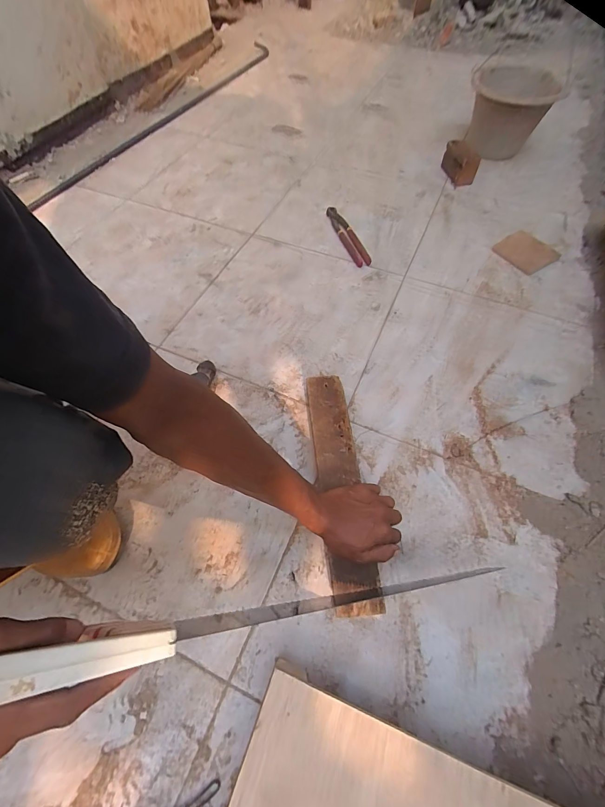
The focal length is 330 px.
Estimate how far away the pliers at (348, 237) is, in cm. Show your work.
Opposite edges: (328, 207), (367, 266)
Actual size across the line of sight ~ 17.9 cm
Size in pixels = sqrt((367 - 328)**2 + (266 - 207)**2) = 71 px
Distance = focal length * actual size / size in pixels = 330 * 17.9 / 71 = 83.2 cm
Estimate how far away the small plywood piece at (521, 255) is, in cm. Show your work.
Opposite edges: (492, 248), (559, 257)
Actual size across the line of sight ~ 16.3 cm
Size in pixels = sqrt((559 - 492)**2 + (257 - 248)**2) = 68 px
Distance = focal length * actual size / size in pixels = 330 * 16.3 / 68 = 79.1 cm
